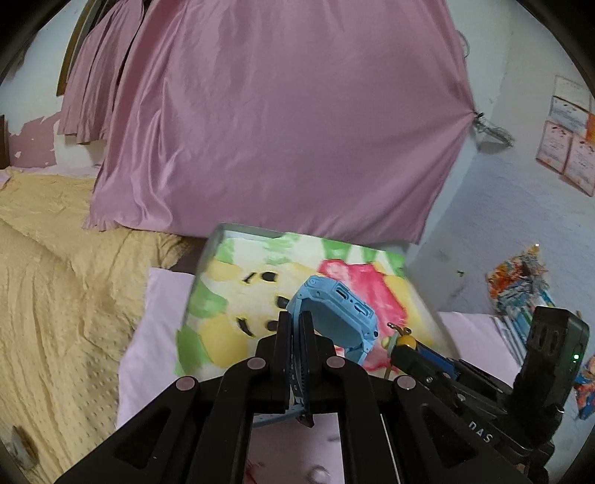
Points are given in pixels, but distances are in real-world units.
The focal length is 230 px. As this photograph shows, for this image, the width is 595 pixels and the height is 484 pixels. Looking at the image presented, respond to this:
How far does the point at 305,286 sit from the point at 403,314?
0.28 meters

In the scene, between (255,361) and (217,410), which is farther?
(255,361)

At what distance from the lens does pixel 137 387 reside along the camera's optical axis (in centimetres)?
14.3

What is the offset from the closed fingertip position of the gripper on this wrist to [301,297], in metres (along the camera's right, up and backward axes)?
(0.004, 0.015, 0.008)

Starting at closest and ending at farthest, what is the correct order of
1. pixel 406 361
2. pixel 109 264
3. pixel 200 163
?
pixel 406 361 → pixel 109 264 → pixel 200 163

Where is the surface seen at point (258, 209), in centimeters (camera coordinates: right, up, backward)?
(-14.8, 20.6, -91.8)

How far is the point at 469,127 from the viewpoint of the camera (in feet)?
2.59

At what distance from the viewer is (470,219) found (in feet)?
3.43

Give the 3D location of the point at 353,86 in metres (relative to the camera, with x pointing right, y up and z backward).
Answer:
(0.237, 0.686, -0.697)

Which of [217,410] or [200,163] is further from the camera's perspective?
[200,163]

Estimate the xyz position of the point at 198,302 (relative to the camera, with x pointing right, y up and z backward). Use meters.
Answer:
(-0.098, -0.043, -0.218)

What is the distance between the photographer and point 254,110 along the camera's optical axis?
702 millimetres

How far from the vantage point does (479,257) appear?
3.148 ft

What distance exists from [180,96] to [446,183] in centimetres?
141.5

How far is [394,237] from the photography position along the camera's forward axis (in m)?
1.19

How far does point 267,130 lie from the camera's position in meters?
0.76

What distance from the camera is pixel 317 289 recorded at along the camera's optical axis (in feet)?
0.41

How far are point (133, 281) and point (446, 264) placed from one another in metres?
1.52

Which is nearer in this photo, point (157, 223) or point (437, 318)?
point (437, 318)

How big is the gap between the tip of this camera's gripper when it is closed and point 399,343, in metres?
0.10

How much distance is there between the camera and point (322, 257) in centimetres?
36.3

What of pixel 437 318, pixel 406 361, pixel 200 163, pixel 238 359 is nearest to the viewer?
pixel 406 361

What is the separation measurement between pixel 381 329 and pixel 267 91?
2.739 feet

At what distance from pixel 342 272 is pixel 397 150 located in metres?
0.83

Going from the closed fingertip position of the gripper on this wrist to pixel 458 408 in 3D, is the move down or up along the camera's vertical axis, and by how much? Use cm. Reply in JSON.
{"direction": "down", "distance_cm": 5.3}

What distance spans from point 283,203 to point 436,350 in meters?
0.80

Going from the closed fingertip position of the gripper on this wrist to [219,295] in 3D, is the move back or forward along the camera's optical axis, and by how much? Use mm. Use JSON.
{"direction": "forward", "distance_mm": 123}
